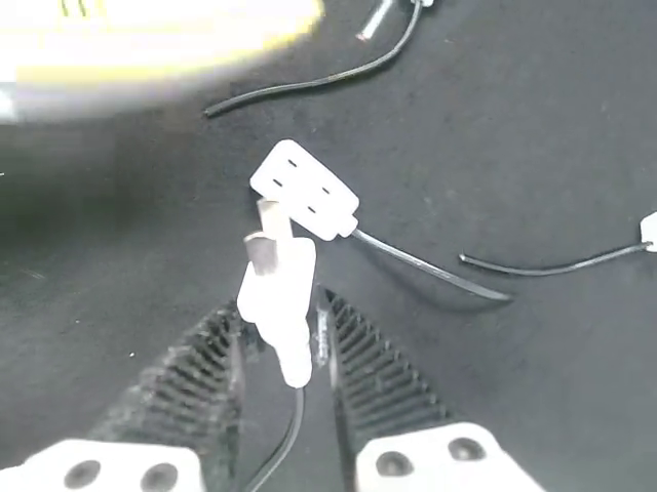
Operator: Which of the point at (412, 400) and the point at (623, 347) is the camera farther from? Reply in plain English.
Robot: Probably the point at (623, 347).
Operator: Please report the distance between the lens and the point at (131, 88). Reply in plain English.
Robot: Close to 221mm.
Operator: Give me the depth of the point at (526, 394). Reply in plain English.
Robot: Roughly 289mm.
